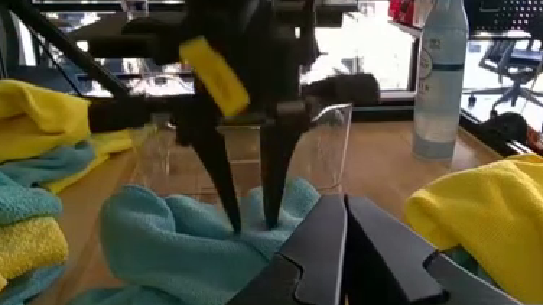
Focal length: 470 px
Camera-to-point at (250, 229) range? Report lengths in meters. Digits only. 0.323
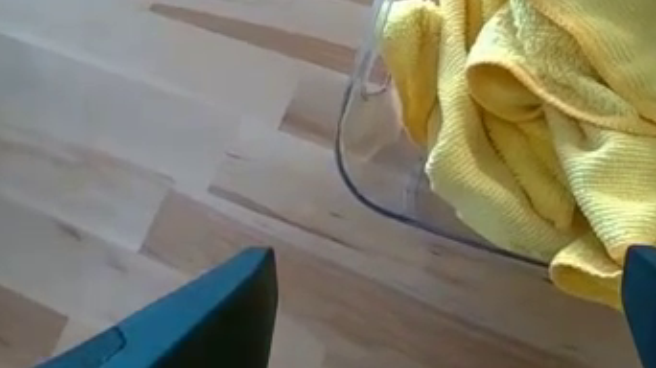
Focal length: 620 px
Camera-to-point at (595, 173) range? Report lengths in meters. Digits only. 0.206
